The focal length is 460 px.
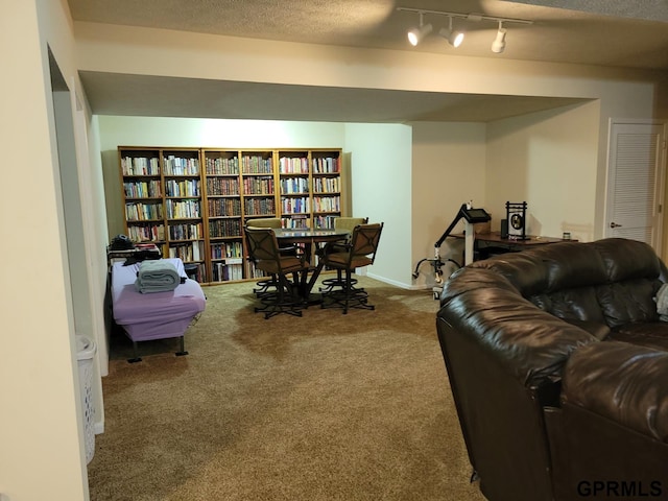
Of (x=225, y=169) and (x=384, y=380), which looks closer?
(x=384, y=380)

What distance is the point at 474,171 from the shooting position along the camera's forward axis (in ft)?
19.3

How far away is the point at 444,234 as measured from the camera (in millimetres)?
5340

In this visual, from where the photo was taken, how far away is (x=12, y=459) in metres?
1.46

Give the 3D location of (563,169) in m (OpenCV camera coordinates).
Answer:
(2.43, -0.86, 4.88)

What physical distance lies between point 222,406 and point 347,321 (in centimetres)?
188

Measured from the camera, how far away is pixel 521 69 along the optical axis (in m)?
4.09

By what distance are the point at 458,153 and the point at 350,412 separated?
411 centimetres

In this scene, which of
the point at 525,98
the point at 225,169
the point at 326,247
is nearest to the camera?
the point at 525,98

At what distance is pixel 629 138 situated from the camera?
15.3 feet

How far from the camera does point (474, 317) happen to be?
151cm

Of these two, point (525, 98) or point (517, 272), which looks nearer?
point (517, 272)

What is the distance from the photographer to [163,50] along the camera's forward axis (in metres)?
3.09

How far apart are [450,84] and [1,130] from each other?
335 centimetres

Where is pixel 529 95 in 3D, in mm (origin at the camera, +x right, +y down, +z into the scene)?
(1773, -1404, 4172)

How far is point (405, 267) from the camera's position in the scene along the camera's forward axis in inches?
230

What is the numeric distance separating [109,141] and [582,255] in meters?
5.61

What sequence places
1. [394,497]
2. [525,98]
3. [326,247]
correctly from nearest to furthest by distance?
[394,497] < [525,98] < [326,247]

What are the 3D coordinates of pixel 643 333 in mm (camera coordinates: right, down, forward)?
(1702, 456, 2533)

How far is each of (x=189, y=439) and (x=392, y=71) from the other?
2983 millimetres

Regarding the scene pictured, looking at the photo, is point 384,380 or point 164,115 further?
point 164,115

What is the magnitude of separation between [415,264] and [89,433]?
425 centimetres

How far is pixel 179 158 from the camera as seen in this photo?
6148mm
